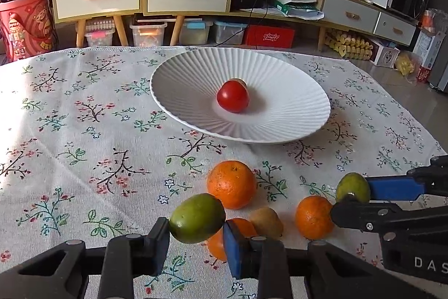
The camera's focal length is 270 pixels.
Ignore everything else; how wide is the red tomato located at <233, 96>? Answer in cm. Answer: 3.9 cm
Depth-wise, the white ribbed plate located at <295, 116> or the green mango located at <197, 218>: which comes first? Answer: the green mango
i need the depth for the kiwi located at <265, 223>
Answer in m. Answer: 0.201 m
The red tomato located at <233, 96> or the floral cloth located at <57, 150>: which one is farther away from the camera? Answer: the red tomato
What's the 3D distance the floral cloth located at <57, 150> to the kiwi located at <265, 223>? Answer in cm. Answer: 21.6 cm
